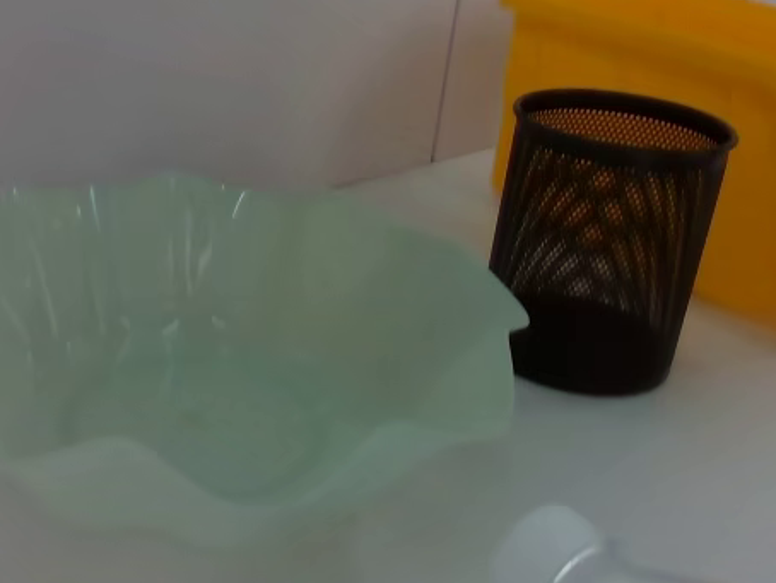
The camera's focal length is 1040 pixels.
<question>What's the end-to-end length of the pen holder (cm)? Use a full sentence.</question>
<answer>At full length, the pen holder measures close to 12.6 cm.</answer>
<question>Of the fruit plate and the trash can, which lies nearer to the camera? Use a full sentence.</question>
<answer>Comparing the fruit plate with the trash can, the nearer to the camera is the fruit plate.</answer>
